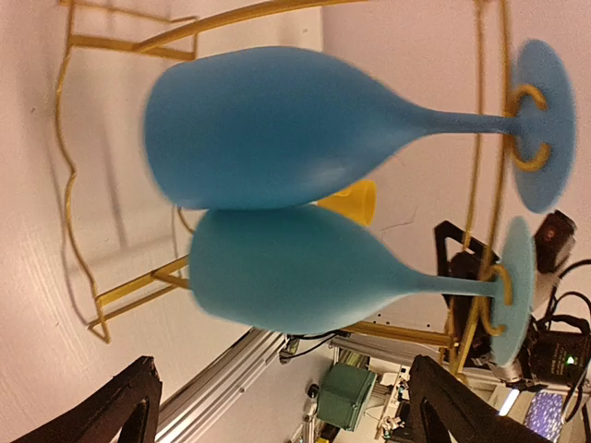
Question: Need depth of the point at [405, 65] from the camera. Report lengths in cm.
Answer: 62.6

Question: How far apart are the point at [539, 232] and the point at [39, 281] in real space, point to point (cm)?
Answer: 47.2

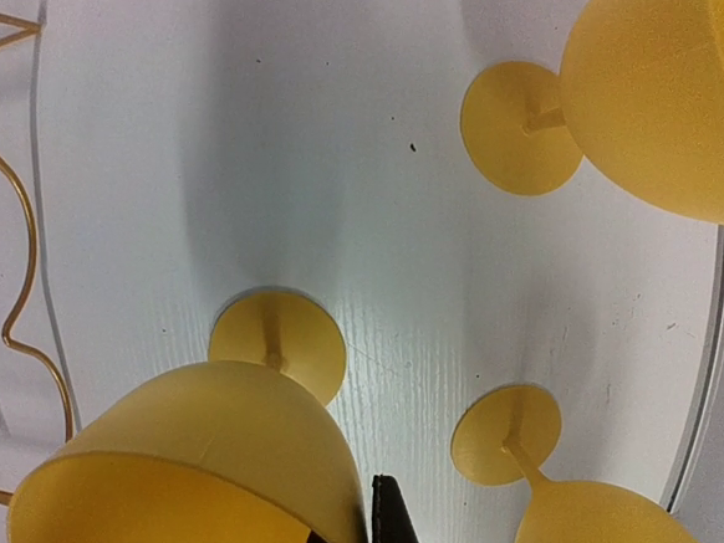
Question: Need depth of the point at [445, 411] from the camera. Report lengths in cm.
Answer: 23.8

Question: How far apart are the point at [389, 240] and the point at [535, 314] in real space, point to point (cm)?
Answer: 9.5

